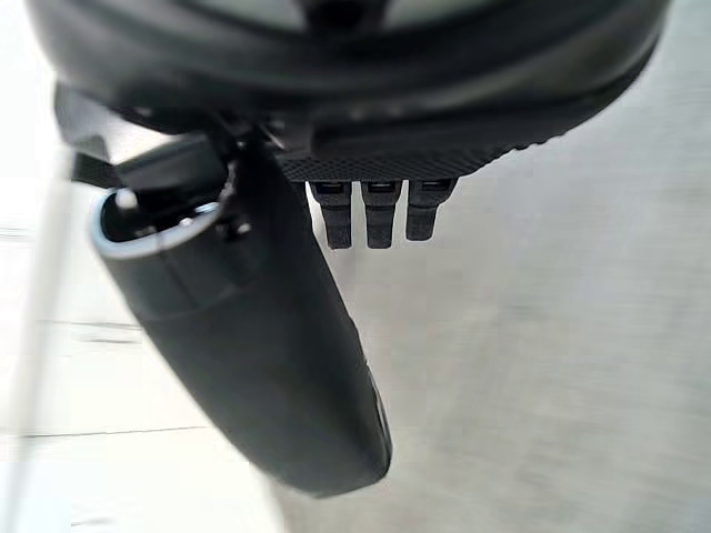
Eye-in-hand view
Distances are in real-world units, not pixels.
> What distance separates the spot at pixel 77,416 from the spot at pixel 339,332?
131.2 cm
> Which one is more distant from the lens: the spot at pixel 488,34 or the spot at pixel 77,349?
The spot at pixel 77,349
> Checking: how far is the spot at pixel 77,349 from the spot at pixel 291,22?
121.9 cm
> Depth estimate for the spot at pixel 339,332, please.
6.7 cm
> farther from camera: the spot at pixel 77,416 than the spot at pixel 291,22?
Yes
